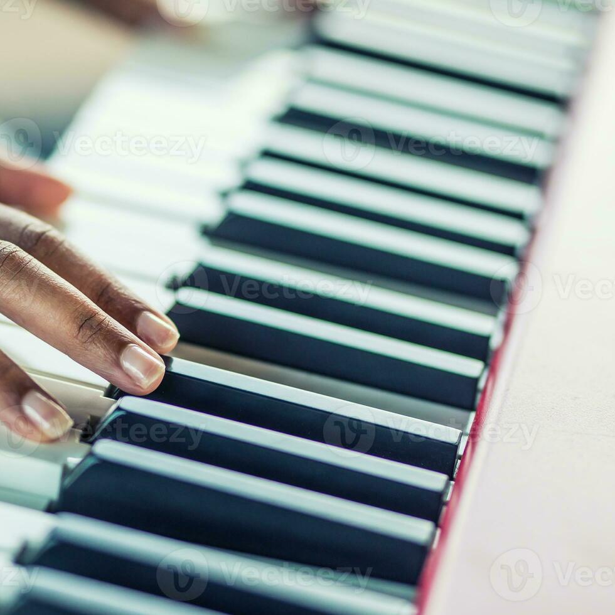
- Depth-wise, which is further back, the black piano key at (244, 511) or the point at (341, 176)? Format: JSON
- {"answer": "point at (341, 176)"}
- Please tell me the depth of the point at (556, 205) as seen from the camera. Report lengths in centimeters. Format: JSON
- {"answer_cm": 43.8}
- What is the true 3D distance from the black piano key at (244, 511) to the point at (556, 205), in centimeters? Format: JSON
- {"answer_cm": 17.7}
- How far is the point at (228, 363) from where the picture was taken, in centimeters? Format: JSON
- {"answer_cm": 37.1}
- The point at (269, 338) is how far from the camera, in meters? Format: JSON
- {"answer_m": 0.377}
